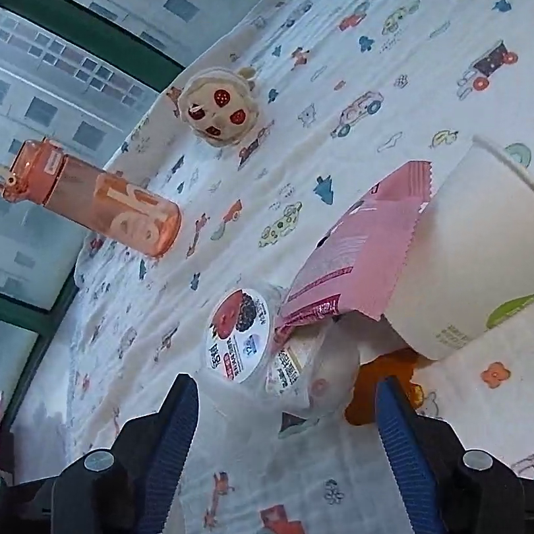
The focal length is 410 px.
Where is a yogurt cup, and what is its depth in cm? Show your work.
Location: (237, 337)
Opposite edges: (231, 383), (249, 283)
Apparent span = sqrt((249 - 231)^2 + (383 - 283)^2) = 102 px
Actual span: about 7.5 cm
Depth = focal length * actual span / apparent span = 410 * 7.5 / 102 = 30.1 cm
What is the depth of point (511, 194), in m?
0.13
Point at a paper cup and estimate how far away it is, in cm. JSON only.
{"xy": [481, 255], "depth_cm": 14.2}
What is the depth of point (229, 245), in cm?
37.6
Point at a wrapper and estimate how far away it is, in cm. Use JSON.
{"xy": [356, 248], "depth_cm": 16.5}
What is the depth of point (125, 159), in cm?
60.7
